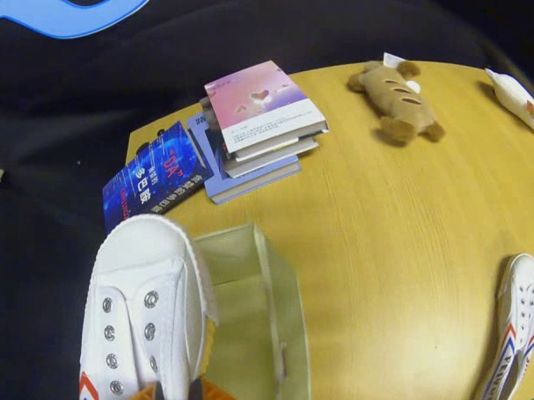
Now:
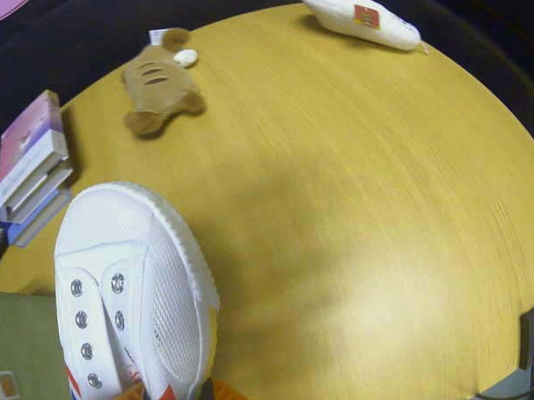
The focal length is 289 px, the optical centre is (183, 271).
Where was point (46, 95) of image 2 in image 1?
[273, 65]
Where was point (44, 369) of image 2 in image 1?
[290, 341]
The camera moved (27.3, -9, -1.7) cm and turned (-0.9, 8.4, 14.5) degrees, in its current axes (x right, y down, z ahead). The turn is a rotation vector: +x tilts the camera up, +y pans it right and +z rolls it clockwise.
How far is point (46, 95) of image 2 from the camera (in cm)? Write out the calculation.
Match in image 1: (273, 65)
Lens distortion: too large to triangulate
Depth ~ 43.1 cm
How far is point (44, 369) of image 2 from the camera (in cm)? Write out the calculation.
Match in image 1: (290, 341)
Lens distortion: too large to triangulate
Depth ~ 32.6 cm
